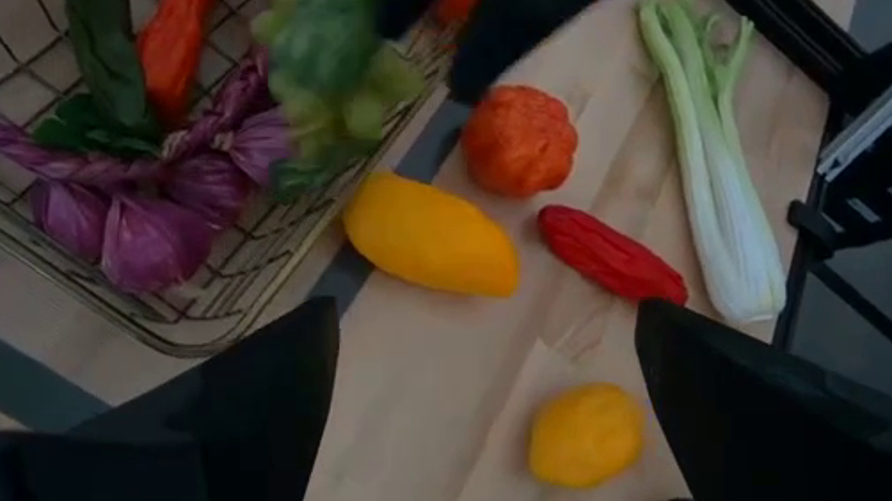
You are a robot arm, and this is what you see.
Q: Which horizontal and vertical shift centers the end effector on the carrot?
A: The alignment correction needed for the carrot in the tool frame is 15.6 centimeters to the left and 5.9 centimeters up.
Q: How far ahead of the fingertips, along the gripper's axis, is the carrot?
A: To be level with the carrot, the gripper must still advance 24.2 centimeters.
